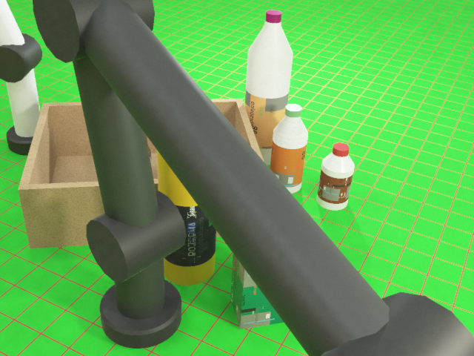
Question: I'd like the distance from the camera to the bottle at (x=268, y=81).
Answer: ~1.095 m

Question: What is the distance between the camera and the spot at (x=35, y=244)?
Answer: ~0.947 m

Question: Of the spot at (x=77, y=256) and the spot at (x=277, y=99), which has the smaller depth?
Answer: The spot at (x=77, y=256)

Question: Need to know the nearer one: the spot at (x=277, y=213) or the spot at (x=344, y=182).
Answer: The spot at (x=277, y=213)

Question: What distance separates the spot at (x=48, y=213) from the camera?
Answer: ~0.916 m

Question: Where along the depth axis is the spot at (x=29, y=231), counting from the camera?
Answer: ~0.930 m

